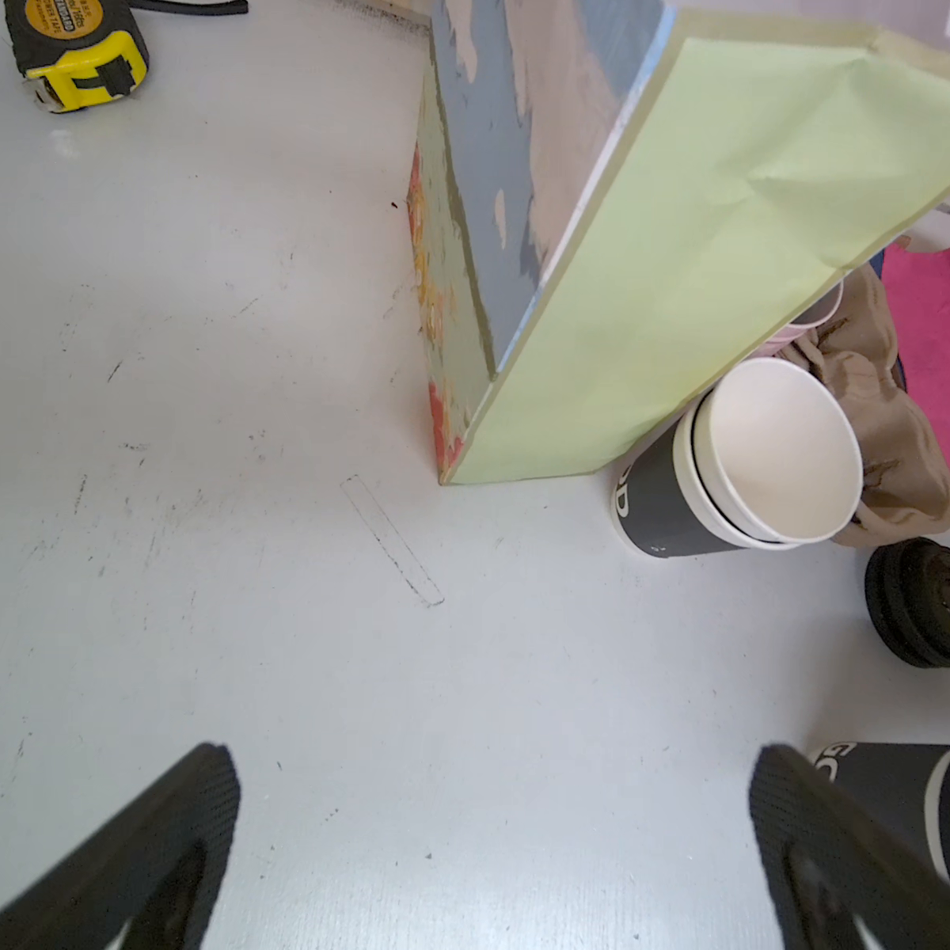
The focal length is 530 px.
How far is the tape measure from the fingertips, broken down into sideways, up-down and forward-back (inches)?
Left: 9.9 in / up: 6.3 in / forward: 13.0 in.
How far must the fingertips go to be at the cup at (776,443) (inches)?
9.1 in.
